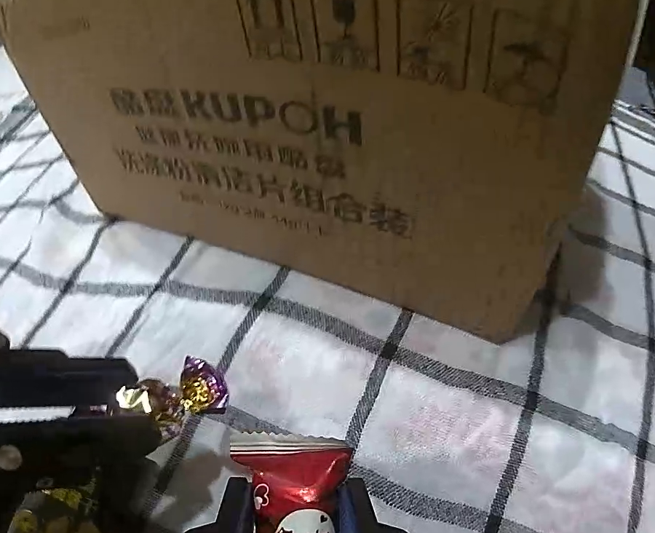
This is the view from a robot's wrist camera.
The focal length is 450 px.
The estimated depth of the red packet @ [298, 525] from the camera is 9.8 cm.
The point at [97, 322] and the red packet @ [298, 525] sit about 15.1 cm from each other.
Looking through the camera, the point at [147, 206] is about 21.7 cm away.
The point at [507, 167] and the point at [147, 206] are 17.4 cm apart.
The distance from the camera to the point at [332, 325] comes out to 18.7 cm.
